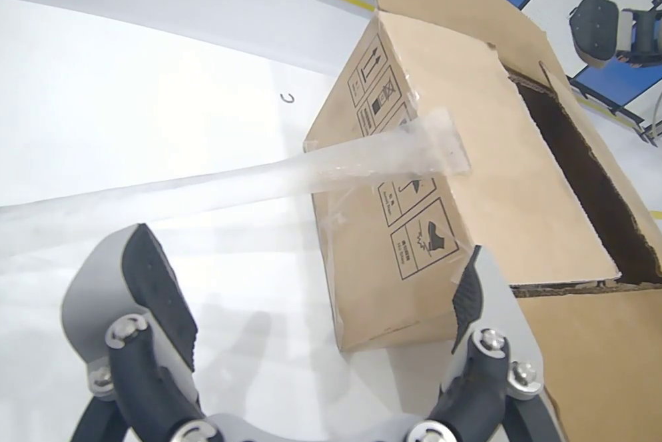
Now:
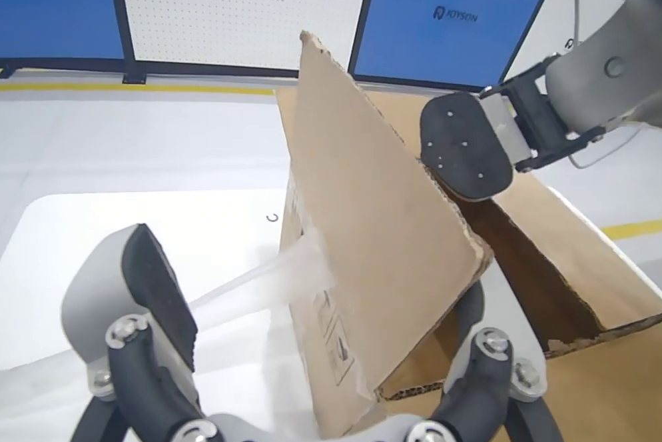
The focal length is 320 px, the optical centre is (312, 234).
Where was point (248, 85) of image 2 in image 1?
out of view
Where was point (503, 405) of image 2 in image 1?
on the gripper
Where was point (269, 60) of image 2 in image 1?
out of view
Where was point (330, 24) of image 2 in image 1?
out of view
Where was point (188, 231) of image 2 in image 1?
[185, 87]
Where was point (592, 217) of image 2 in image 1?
hidden
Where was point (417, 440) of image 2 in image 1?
on the gripper
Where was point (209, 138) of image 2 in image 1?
[181, 2]
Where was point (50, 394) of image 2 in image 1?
out of view
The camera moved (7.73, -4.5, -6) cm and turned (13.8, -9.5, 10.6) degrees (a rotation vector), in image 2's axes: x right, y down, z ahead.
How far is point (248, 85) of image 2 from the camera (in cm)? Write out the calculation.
Same point in image 1: out of view, so can't triangulate
Estimated depth ≈ 233.4 cm
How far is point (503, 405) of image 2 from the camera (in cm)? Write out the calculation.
Same point in image 1: it moves with the camera, so can't triangulate
Estimated depth ≈ 7.1 cm
